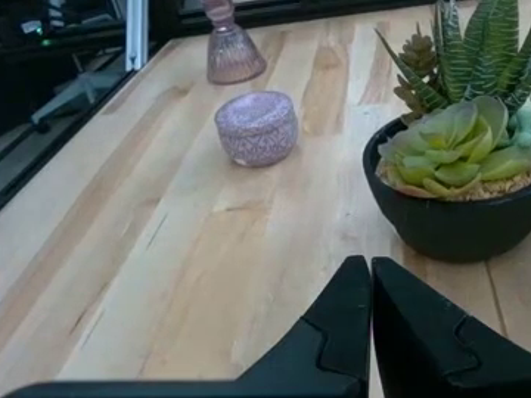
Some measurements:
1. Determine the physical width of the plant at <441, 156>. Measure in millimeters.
58 mm
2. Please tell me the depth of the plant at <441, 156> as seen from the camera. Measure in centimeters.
22.1 cm
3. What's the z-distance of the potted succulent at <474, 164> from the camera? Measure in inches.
8.7 in
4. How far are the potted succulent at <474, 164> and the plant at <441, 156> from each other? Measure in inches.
0.6 in
